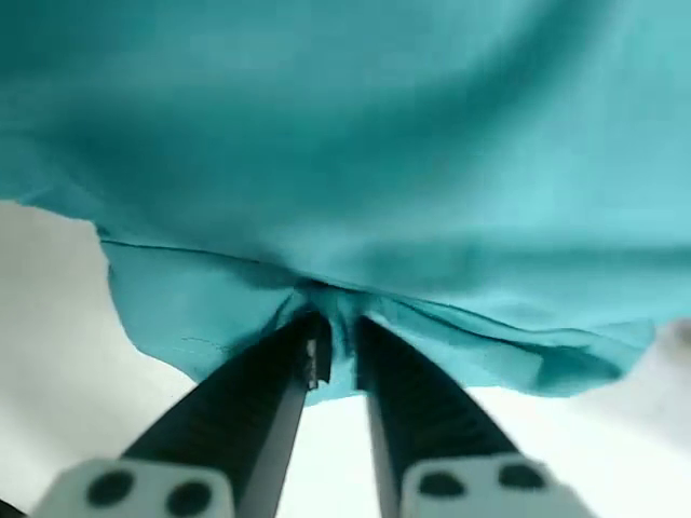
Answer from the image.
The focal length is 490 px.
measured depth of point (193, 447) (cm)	8.4
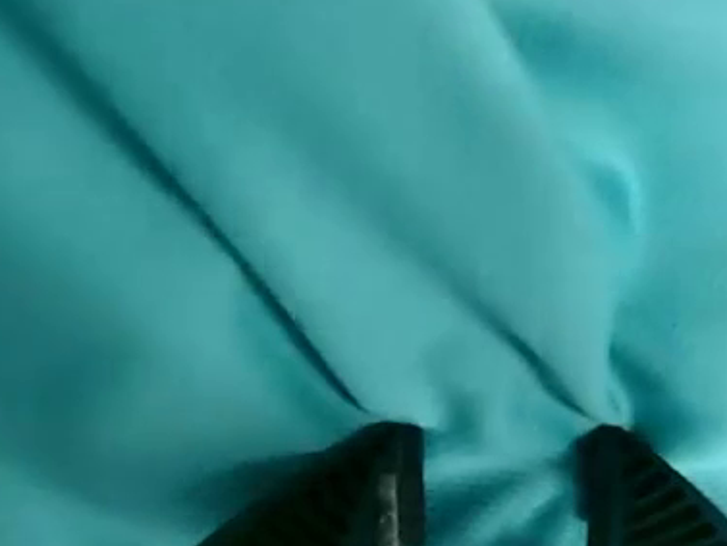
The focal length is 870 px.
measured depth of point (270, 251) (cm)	11.8
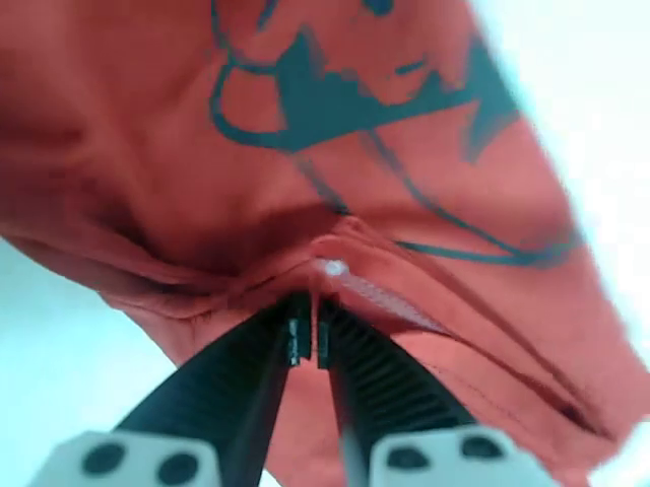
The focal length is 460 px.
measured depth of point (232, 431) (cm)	8.2
